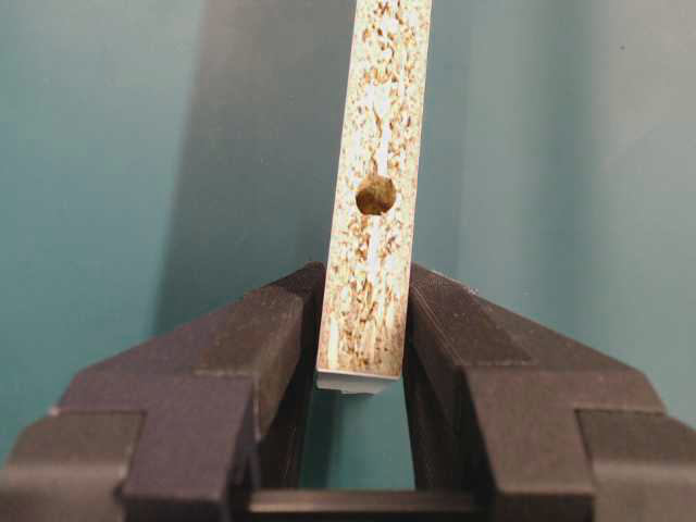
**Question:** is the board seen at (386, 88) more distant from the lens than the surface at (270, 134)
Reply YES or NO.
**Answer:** NO

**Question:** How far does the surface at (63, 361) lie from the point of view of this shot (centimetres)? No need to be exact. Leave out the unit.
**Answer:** 10

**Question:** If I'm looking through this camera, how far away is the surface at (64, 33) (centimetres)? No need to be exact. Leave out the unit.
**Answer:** 18

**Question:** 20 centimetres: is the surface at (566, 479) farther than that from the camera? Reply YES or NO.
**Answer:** NO

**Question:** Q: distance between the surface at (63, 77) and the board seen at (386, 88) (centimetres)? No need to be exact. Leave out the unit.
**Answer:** 10

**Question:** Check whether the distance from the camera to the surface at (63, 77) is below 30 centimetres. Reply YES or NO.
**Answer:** YES

